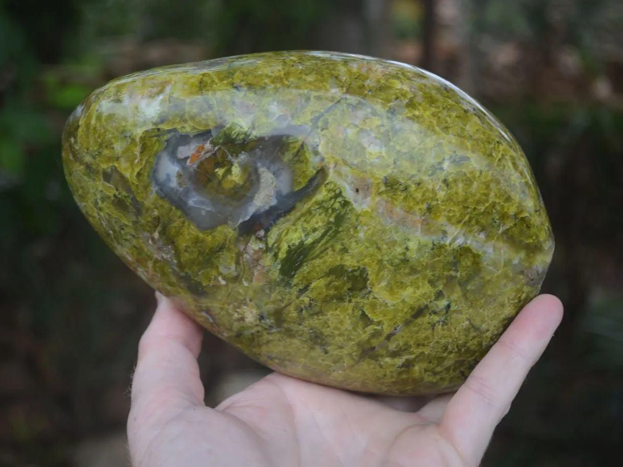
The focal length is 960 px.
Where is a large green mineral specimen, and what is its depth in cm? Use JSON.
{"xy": [316, 213], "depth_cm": 35.3}
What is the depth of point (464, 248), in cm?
35.6
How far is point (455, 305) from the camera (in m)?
0.360
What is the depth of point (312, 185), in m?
0.352
